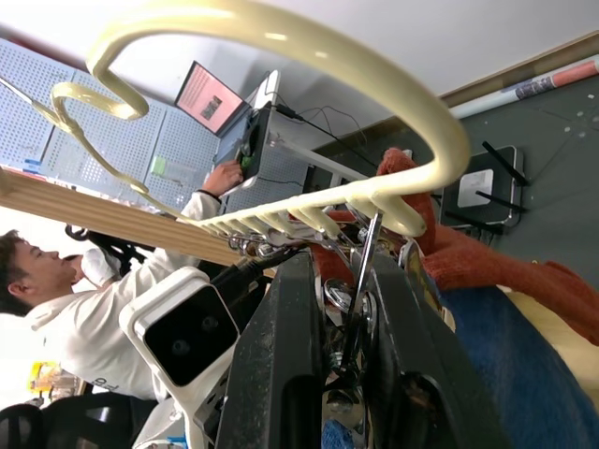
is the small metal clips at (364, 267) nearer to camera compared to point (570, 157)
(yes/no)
yes
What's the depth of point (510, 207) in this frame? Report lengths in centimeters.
approx. 99 cm
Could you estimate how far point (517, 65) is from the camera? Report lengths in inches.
approx. 44 in
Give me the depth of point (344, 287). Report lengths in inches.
approx. 4 in
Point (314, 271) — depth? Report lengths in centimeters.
approx. 8 cm
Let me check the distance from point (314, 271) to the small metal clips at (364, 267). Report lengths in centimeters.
approx. 1 cm
